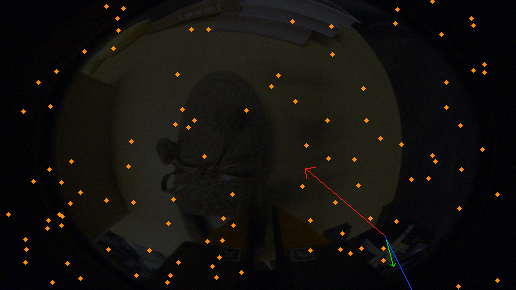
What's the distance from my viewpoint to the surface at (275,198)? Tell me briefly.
The camera is 6.9 inches from the surface at (275,198).
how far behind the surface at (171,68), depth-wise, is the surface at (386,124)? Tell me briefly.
1.4 inches.
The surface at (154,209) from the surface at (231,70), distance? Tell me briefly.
My estimate is 10.2 inches.
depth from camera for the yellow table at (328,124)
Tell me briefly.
7.3 inches or so.
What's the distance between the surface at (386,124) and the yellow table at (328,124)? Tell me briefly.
It's about 6.2 inches.
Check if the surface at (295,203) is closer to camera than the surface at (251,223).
No.
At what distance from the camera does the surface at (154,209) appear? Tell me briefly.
6.1 inches from the camera.
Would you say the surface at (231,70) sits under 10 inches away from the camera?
Yes.
